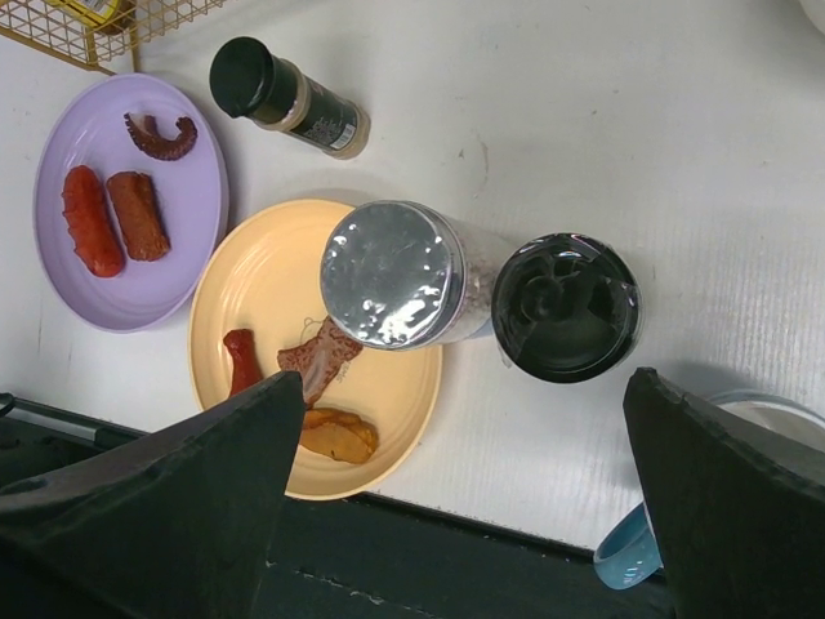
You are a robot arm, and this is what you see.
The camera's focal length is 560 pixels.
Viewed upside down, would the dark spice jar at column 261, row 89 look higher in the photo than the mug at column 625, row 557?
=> no
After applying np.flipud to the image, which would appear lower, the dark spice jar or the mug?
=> the dark spice jar
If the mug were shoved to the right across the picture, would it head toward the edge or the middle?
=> the edge
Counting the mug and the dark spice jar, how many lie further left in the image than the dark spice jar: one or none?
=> none
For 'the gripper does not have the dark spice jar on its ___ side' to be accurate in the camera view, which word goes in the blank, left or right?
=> right
